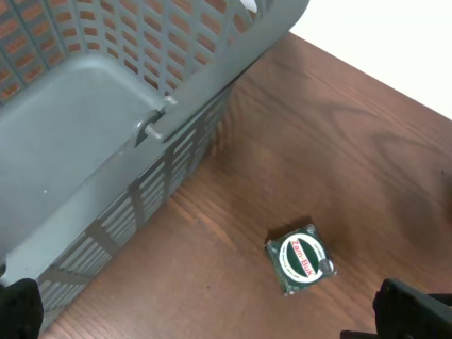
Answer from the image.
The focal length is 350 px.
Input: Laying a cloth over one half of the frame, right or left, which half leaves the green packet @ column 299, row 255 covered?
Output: right
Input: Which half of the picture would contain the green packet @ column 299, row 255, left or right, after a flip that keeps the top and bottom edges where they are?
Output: left
